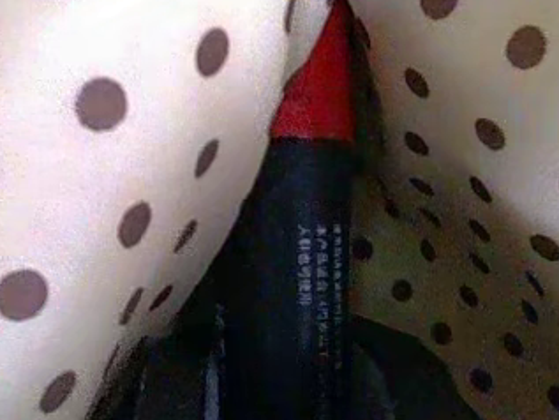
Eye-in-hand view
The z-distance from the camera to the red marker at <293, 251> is 8.2 cm.
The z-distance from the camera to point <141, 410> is 6.8 cm.
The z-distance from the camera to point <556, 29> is 6.9 cm.
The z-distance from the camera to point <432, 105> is 8.3 cm.
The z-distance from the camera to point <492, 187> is 8.2 cm.
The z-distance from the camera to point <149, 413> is 6.7 cm.
